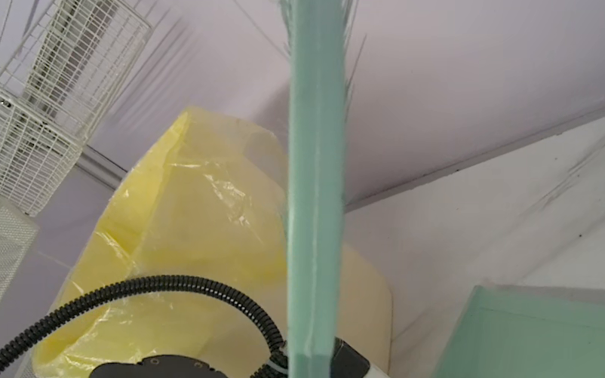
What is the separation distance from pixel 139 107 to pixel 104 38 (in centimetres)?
14.3

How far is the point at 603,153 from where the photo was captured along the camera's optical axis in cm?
42.7

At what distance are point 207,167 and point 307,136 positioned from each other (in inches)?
11.67

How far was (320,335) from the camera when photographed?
0.299 ft

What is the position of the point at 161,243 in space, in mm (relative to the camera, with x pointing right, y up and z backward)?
(-97, -37, -347)

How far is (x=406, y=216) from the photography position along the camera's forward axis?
1.921 ft

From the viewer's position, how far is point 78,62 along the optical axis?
2.091 feet

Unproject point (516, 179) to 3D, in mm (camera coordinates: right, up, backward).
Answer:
(201, 5, -485)

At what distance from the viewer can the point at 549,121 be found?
51.0 cm

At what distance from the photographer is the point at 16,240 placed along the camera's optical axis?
663mm

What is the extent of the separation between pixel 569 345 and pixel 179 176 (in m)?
0.300

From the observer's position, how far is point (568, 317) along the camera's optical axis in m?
0.363

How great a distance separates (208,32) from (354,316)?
325 millimetres

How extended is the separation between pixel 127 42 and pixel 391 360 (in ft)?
1.394

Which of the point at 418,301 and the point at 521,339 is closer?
the point at 521,339

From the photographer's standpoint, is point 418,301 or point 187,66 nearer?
point 418,301

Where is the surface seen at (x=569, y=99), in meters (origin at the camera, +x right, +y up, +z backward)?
(0.246, 0.074, -0.483)

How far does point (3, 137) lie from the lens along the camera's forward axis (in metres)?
0.567

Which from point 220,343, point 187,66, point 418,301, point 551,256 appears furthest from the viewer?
point 187,66

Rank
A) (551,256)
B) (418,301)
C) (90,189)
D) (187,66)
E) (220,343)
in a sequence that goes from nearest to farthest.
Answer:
(220,343), (551,256), (418,301), (187,66), (90,189)

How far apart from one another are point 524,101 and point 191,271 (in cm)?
35.2

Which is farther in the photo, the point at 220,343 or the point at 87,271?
the point at 87,271

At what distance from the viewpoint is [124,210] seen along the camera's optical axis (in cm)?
54.6
